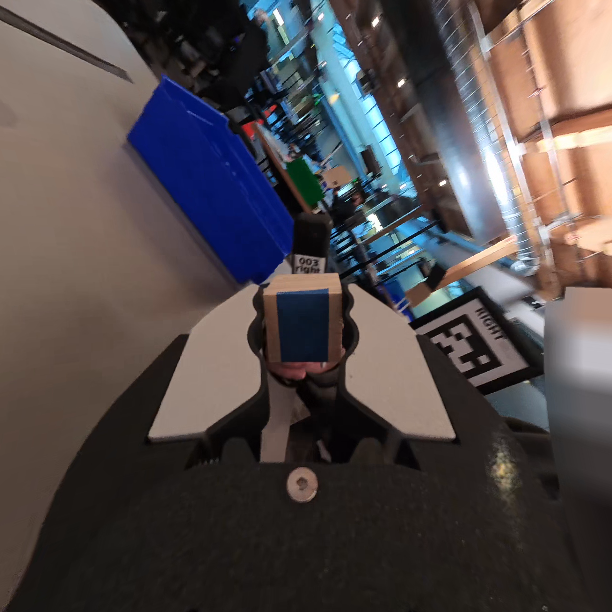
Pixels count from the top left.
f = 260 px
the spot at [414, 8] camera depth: 294.0 centimeters
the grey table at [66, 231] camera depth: 22.9 centimeters
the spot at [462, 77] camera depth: 284.6 centimeters
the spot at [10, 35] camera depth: 28.5 centimeters
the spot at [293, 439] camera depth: 44.8 centimeters
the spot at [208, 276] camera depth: 37.8 centimeters
